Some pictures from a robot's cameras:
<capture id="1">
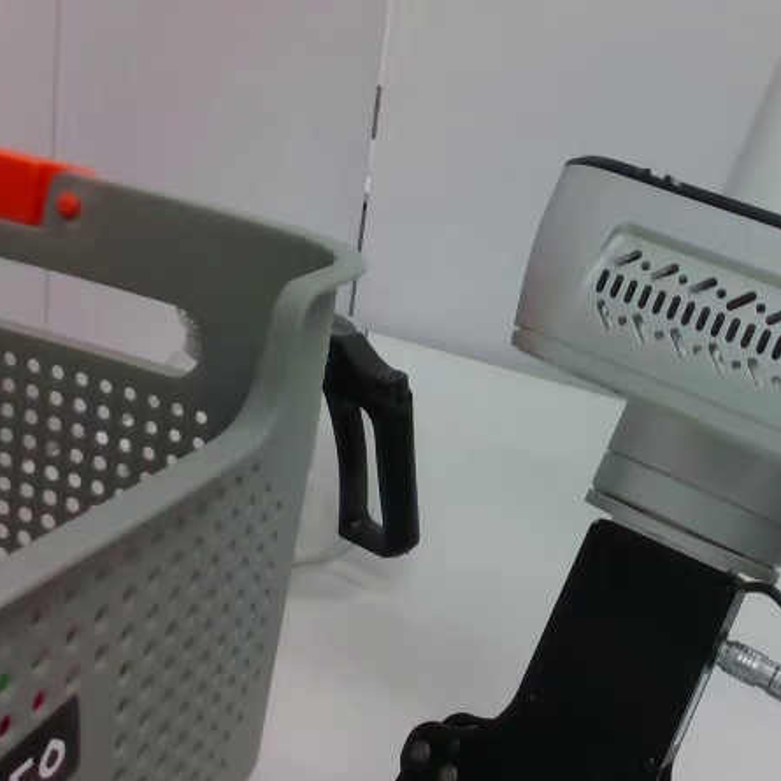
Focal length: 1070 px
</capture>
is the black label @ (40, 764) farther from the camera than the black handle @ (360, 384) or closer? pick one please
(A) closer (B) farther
(A) closer

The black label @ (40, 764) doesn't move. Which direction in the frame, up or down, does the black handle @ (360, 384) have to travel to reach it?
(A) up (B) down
(B) down

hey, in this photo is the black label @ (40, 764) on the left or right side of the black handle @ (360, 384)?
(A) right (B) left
(B) left

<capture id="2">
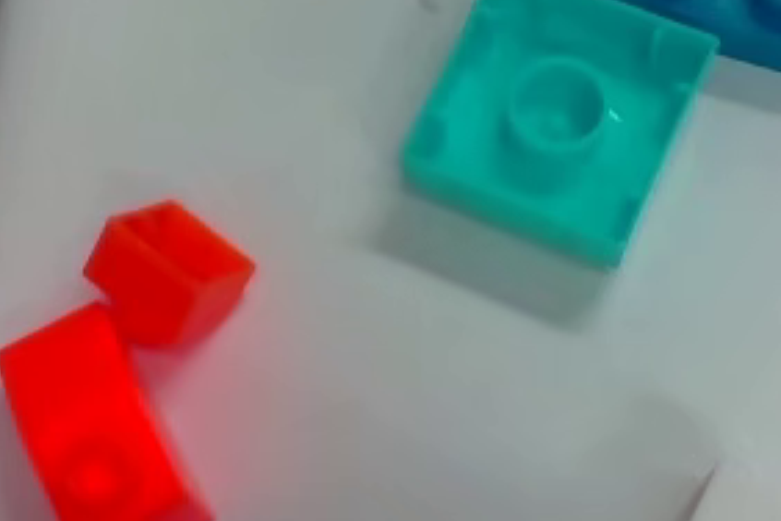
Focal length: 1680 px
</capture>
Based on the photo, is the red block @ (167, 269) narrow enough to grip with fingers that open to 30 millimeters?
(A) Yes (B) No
(A) Yes

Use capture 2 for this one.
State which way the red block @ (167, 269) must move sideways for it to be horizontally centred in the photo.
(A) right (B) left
(A) right

